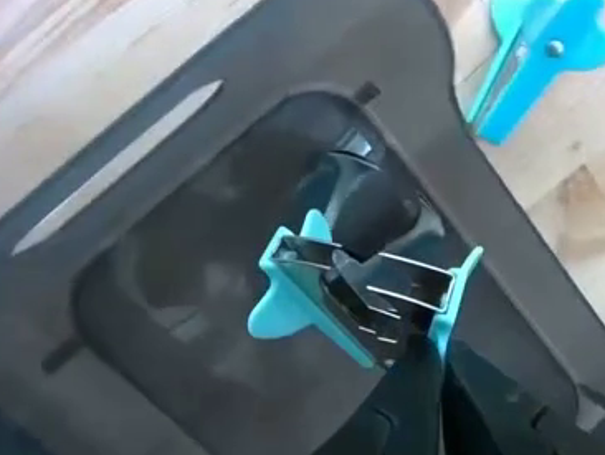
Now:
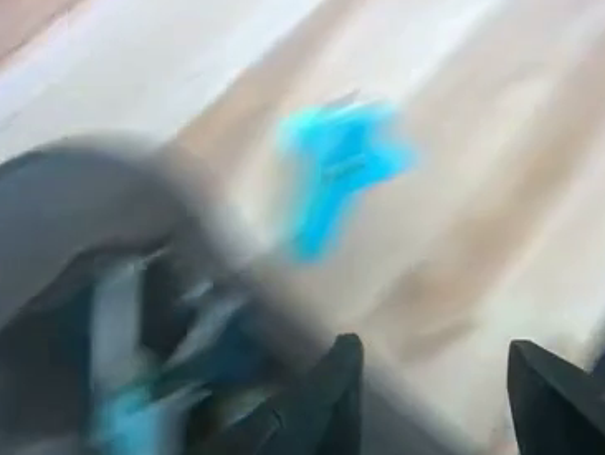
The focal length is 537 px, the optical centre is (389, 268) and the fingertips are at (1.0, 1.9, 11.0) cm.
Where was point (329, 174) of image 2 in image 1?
[531, 54]
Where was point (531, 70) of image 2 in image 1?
out of view
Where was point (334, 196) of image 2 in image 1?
[531, 78]
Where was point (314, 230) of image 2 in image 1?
[506, 110]
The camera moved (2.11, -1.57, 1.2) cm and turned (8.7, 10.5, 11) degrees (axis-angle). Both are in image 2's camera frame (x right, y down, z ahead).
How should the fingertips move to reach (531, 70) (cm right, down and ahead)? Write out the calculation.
In image 1: out of view, so can't triangulate
Estimated depth ≈ 22.9 cm
Right of the camera = (x - centre x) * depth / focal length = (531 - 389) * 22.9 / 537 = 6.1 cm
Down from the camera = (y - centre y) * depth / focal length = (70 - 268) * 22.9 / 537 = -8.4 cm
From the fingertips = (right, down, depth) - fingertips = (6.1, -8.4, 22.9) - (1.0, 1.9, 11.0) = (5.1, -10.3, 11.9) cm
Between the fingers? no
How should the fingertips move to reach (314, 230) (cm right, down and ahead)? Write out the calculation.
In image 1: (506, 110)
Lens distortion: small
Without the rotation = (506, 110) rotated by (-8.7, -10.5, -11) degrees = (381, 188)
Disparity in x = 381 - 314 = 67 px
Pixels from centre = 381 - 389 = -8 px
Depth = (focal length * move right - pixels from centre * move ahead) / disparity = (537 * 2.11 - (-8) * 1.2) / 67 = (1133.07 - (-9.6)) / 67 = 1142.67 / 67 = 17.1 cm
Right of the camera = (x - centre x) * depth / focal length = (314 - 389) * 17.1 / 537 = -2.4 cm
Down from the camera = (y - centre y) * depth / focal length = (230 - 268) * 17.1 / 537 = -1.2 cm
From the fingertips = (right, down, depth) - fingertips = (-2.4, -1.2, 17.1) - (1.0, 1.9, 11.0) = (-3.4, -3.1, 6.1) cm
Between the fingers? no
